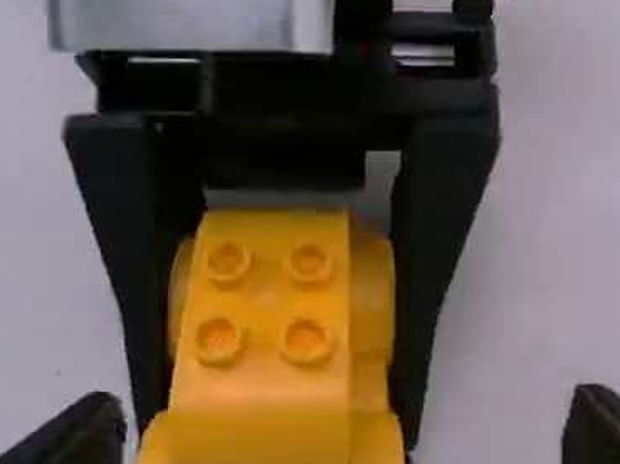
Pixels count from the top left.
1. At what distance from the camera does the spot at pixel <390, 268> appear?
The camera is separated from the spot at pixel <390, 268> by 0.150 metres.
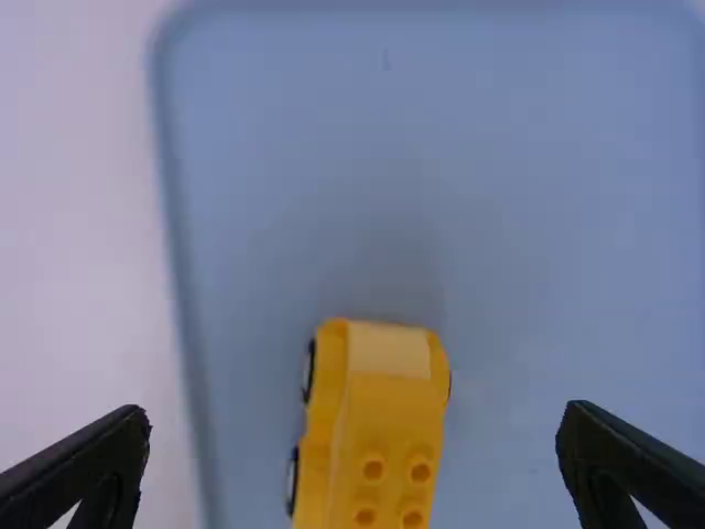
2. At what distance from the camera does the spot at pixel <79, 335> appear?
The camera is separated from the spot at pixel <79, 335> by 0.194 metres.
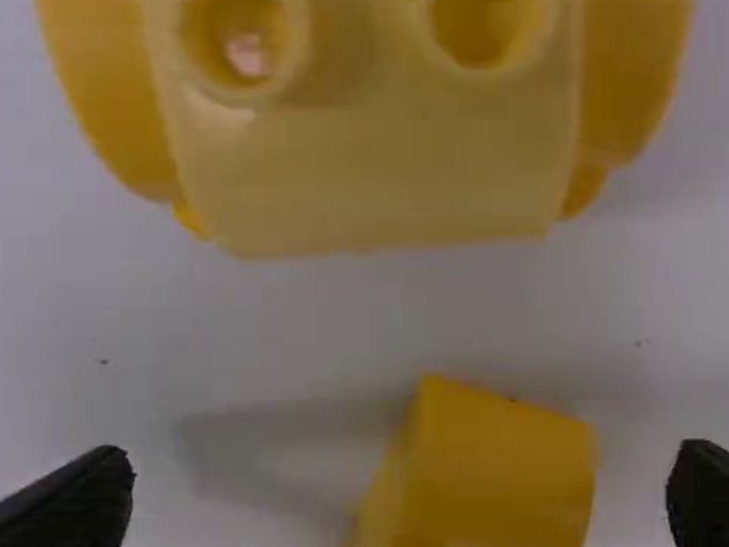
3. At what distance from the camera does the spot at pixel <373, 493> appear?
The camera is separated from the spot at pixel <373, 493> by 0.107 metres.
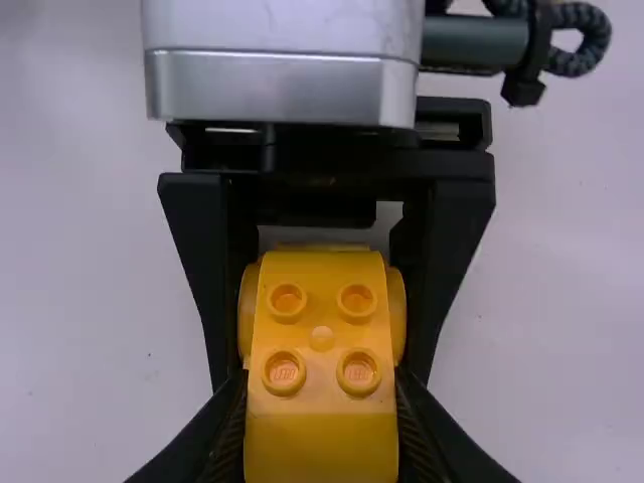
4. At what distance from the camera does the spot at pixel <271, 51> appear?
The camera is separated from the spot at pixel <271, 51> by 0.064 metres.
